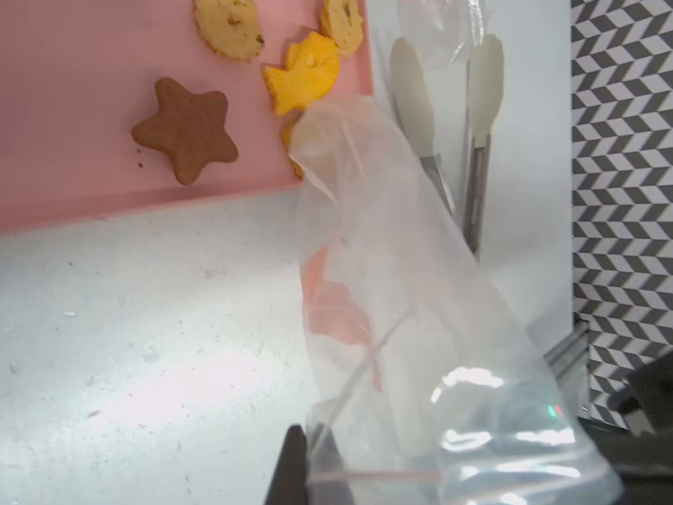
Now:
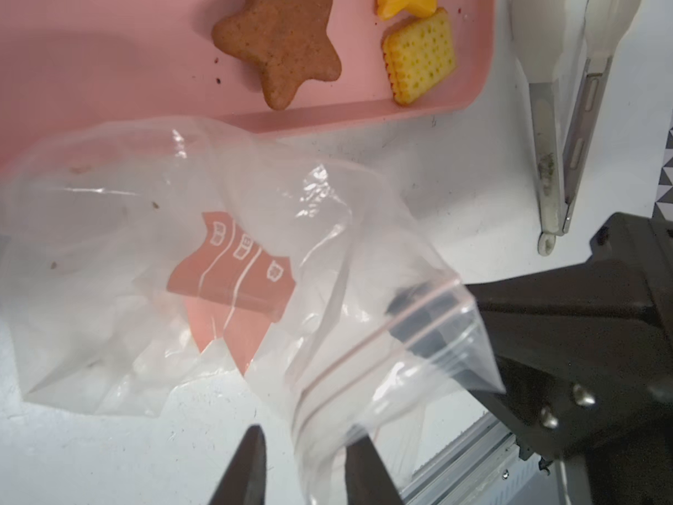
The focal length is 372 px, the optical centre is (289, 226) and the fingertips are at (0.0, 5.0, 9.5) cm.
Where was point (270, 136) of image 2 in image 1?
[180, 204]
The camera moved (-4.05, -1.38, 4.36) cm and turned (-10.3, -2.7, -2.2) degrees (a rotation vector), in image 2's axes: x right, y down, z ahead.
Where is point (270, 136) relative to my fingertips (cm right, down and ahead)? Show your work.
Same point in image 1: (180, 204)
Lens distortion: small
With the camera's turn undone = (180, 204) rotated by (10.3, 2.7, 2.2) degrees = (198, 132)
Shift in x = 198 - 270 = -72 px
Pixels from centre = 198 - 289 = -91 px
Depth = (focal length * move right - pixels from centre * move ahead) / shift = (372 * (-4.05) - (-91) * 4.36) / (-72) = (-1506.6 - (-396.76)) / (-72) = -1109.84 / (-72) = 15.4 cm
Right of the camera ≈ -0.8 cm
Down from the camera ≈ -3.5 cm
From the fingertips = (right, down, depth) - fingertips = (-0.8, -3.5, 15.4) - (0.0, 5.0, 9.5) = (-0.8, -8.5, 5.9) cm
Between the fingers? no
